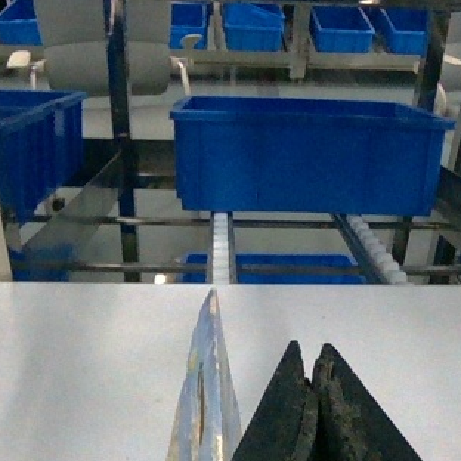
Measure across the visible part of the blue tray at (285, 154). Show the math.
Real size ≈ 43.2 cm
Edge pixels: (177, 152), (440, 158)
Apparent size = √((440 − 177)² + (158 − 152)²) = 263 px
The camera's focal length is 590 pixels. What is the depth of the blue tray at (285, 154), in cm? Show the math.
Distance from the camera = focal length × real size / apparent size = 590 × 43.2 / 263 = 96.9 cm
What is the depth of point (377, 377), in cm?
48.5
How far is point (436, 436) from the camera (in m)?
0.43
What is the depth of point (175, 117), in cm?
93.5
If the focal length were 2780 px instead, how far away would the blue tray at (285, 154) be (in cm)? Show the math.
Distance from the camera = focal length × real size / apparent size = 2780 × 43.2 / 263 = 456.6 cm
